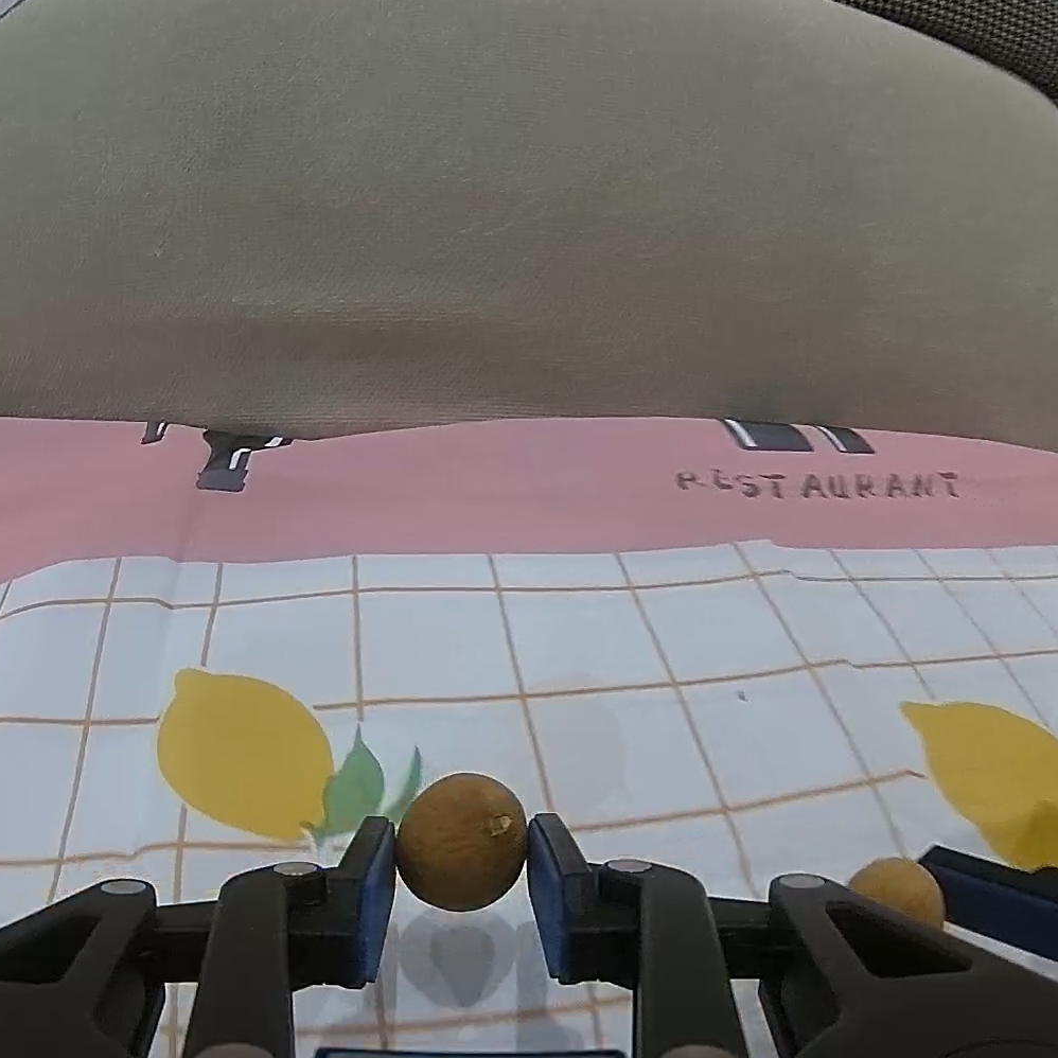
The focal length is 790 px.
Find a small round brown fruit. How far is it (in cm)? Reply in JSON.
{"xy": [462, 830], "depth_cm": 14.2}
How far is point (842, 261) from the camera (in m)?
0.36
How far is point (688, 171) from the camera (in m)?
0.34
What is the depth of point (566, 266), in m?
0.35
